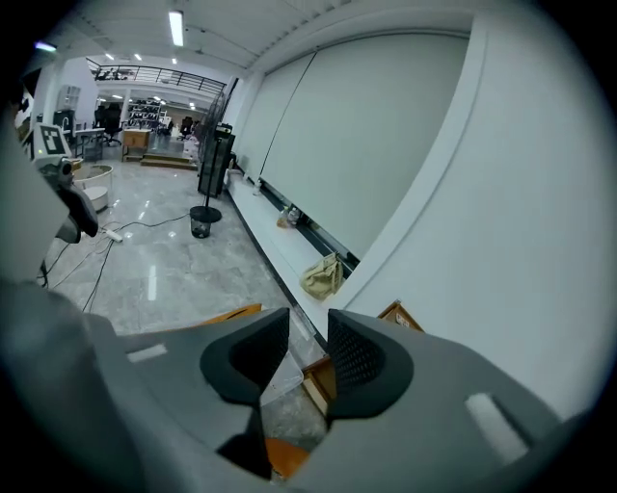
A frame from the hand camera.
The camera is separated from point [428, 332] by 47 cm.
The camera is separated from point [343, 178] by 95 cm.
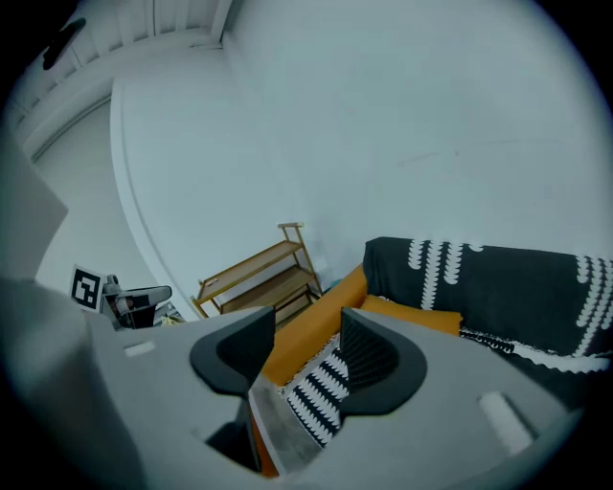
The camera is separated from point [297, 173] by 86 cm.
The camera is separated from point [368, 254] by 61 cm.
